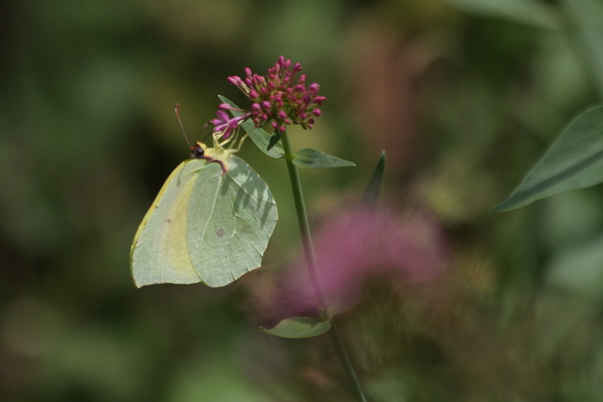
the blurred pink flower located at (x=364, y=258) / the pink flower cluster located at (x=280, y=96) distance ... 5.1 cm
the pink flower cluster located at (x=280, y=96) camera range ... 21.4 cm
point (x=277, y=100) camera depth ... 21.3 cm
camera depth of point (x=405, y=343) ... 23.0 cm
